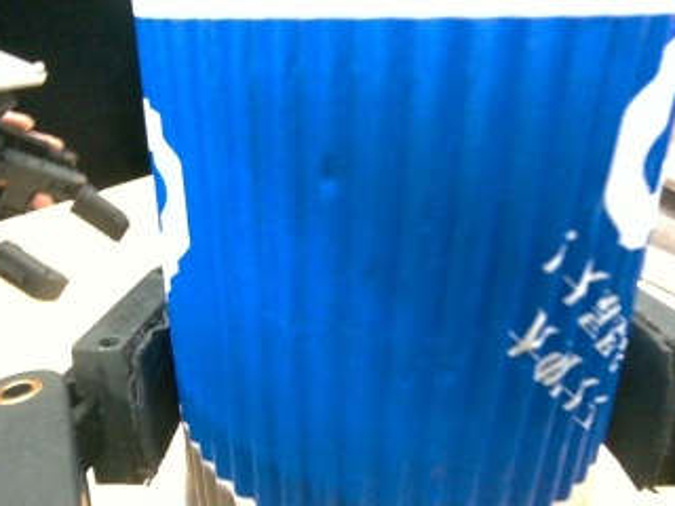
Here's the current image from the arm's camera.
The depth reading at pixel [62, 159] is 0.319 metres.
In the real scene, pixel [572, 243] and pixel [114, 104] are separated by 1.411 metres, point to point.
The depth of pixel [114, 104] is 1.243 metres.
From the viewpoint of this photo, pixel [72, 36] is 1.099 metres away.
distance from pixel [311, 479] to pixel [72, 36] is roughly 1.341 metres
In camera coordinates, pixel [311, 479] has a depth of 0.059 metres.
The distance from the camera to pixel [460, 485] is 0.059 metres.
